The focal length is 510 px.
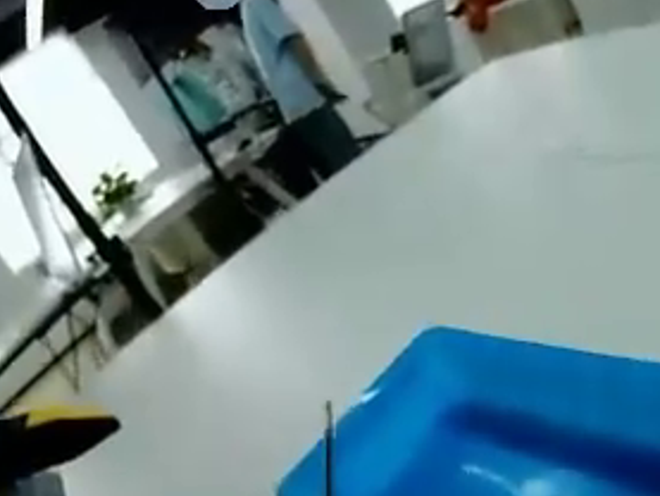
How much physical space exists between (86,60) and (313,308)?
429.7 centimetres

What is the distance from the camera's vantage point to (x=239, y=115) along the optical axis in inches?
72.23

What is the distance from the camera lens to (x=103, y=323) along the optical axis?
2.02 meters

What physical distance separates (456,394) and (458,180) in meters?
0.36

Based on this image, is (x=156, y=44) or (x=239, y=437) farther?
(x=156, y=44)

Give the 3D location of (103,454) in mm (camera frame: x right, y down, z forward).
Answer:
(-232, 207, 447)

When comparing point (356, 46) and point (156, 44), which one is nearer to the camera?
point (156, 44)

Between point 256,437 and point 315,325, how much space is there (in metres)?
0.13

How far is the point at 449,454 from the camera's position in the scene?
0.25 meters

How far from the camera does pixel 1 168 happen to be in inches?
139.76

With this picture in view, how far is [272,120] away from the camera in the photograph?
2.31 m

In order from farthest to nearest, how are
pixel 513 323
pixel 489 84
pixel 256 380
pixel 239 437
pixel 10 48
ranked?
1. pixel 10 48
2. pixel 489 84
3. pixel 256 380
4. pixel 239 437
5. pixel 513 323

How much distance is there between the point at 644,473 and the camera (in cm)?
17.1

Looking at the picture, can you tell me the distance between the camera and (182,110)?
5.881 feet

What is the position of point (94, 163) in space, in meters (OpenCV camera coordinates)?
(-1.988, -0.742, 3.913)

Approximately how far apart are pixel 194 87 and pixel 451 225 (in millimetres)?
1544

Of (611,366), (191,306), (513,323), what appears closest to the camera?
(611,366)

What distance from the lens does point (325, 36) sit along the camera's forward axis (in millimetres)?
3833

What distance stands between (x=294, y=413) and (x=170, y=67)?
1.70 meters

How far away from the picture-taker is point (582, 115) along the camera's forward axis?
552mm

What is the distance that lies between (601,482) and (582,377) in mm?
50

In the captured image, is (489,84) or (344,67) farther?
(344,67)

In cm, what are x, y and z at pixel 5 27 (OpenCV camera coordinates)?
(-261.0, -185.2, 321.2)
